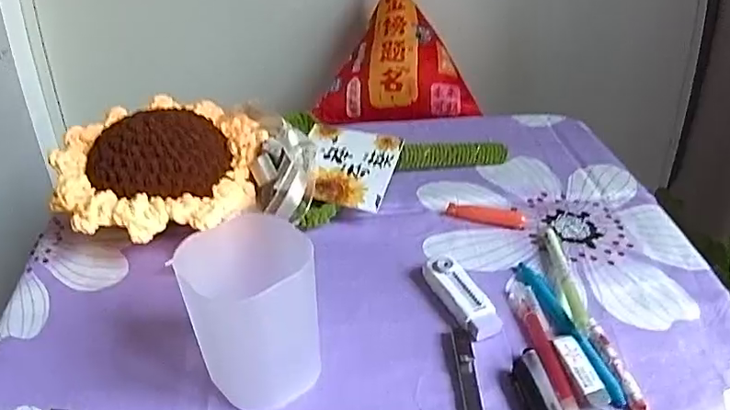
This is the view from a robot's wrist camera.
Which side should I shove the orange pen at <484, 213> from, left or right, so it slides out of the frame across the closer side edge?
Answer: left
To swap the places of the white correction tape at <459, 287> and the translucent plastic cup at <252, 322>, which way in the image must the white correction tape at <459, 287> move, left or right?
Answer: left
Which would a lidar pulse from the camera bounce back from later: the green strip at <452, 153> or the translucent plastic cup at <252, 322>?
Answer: the green strip
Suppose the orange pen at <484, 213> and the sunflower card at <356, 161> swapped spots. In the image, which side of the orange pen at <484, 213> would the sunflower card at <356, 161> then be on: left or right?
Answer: right
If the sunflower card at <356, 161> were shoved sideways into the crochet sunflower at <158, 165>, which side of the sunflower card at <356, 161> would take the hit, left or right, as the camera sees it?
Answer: left
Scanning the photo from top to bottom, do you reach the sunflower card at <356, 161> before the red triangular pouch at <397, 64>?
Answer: no
